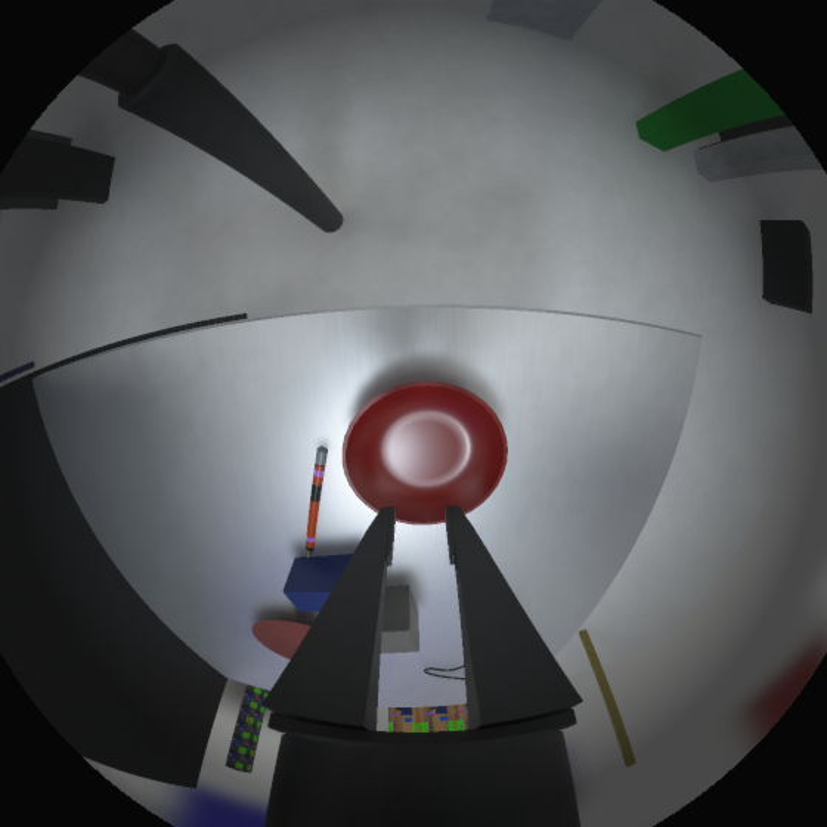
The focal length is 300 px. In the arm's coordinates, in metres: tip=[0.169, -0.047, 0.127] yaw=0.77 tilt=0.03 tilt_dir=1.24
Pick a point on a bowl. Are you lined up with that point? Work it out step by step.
Bowl: pixel (424, 451)
Where the gripper would land: (416, 440)
Error right in the picture ≈ 0.007 m
Error up in the picture ≈ -0.009 m
Picture right, in the arm's axes = (cos(yaw), sin(yaw)) = (cos(0.77), sin(0.77)) = (0.718, 0.696)
Picture up, in the arm's axes = (-sin(yaw), cos(yaw)) = (-0.696, 0.718)
Move = error right * picture right + error up * picture up = 0.007 * (0.718, 0.696) + (-0.009) * (-0.696, 0.718) = (0.011, -0.002) m
Goal = tip + move = (0.169, -0.047) + (0.011, -0.002) = (0.180, -0.049) m
Length of the move = sqrt(0.011^2 + (-0.002)^2) = 0.011 m
Lined up (within 0.02 m)? 0.011 < 0.02, so yes
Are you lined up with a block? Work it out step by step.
Block: pixel (313, 581)
Where the gripper would land: (416, 440)
Error right in the picture ≈ -0.102 m
Error up in the picture ≈ -0.135 m
Picture right, in the arm's axes = (cos(yaw), sin(yaw)) = (cos(0.77), sin(0.77)) = (0.718, 0.696)
Picture up, in the arm's axes = (-sin(yaw), cos(yaw)) = (-0.696, 0.718)
Move = error right * picture right + error up * picture up = -0.102 * (0.718, 0.696) + (-0.135) * (-0.696, 0.718) = (0.021, -0.168) m
Goal = tip + move = (0.169, -0.047) + (0.021, -0.168) = (0.190, -0.215) m
Length of the move = sqrt(0.021^2 + (-0.168)^2) = 0.169 m
Lined up (within 0.02 m)? 0.169 >= 0.02, so no
